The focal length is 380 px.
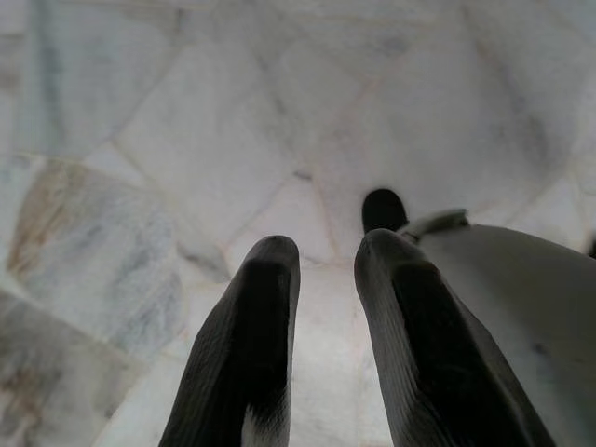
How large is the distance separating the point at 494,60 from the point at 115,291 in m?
0.795

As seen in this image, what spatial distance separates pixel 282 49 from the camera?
0.660 m

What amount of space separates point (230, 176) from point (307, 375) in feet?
1.258

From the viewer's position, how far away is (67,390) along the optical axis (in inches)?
31.81

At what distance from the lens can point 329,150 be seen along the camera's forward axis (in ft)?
2.134

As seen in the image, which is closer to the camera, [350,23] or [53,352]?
[350,23]

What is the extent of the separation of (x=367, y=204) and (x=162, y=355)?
1.592 ft

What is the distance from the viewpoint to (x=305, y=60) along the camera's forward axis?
653 millimetres

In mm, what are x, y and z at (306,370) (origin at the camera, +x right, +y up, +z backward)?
(11, -265, -681)

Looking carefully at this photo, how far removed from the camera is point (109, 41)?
0.763 m

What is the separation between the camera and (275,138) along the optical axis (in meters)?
0.668

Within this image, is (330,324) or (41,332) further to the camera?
(41,332)

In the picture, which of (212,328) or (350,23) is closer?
(212,328)

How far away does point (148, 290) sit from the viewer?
0.735m

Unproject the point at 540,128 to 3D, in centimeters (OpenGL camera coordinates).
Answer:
(37.5, 14.6, -59.2)

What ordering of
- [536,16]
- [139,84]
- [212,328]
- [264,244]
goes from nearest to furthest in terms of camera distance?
[212,328], [264,244], [536,16], [139,84]

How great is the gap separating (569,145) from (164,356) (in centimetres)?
79.1

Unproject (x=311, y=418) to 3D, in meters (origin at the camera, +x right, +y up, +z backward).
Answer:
(0.019, -0.355, -0.687)

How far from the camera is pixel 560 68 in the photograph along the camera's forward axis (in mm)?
587

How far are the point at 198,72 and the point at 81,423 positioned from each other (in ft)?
2.499

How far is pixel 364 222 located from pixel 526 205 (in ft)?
0.836

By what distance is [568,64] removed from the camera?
23.00 inches

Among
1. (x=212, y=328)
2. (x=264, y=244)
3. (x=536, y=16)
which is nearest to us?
(x=212, y=328)
